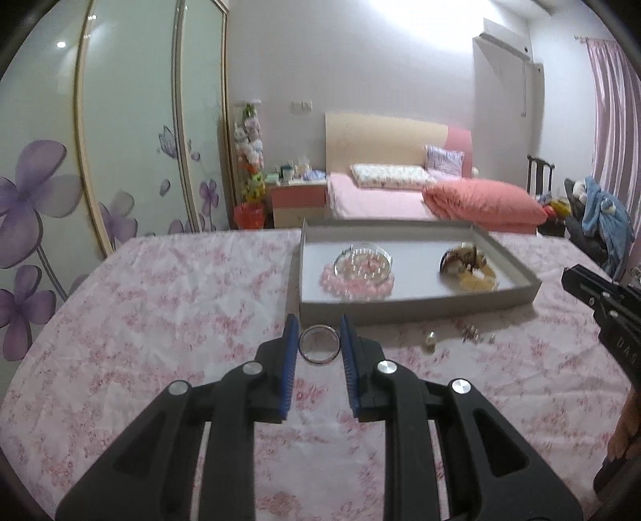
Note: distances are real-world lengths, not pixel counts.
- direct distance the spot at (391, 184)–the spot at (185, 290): 1724 mm.
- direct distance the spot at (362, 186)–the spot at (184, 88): 1440 mm.
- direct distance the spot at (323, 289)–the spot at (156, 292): 232 mm.
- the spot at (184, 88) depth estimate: 1068 mm.
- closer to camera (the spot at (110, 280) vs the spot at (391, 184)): The spot at (110, 280).
